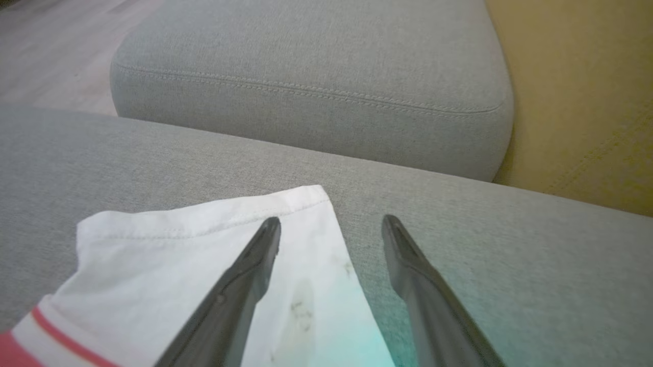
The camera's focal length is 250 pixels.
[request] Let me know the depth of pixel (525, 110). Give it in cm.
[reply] 30.7 cm
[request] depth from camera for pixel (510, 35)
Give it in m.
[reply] 0.368 m
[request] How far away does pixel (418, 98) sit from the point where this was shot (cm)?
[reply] 27.3 cm
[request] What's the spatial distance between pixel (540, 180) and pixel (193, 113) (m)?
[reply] 0.427 m
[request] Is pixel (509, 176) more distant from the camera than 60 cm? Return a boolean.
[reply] false
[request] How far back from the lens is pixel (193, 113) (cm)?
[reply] 31.8 cm
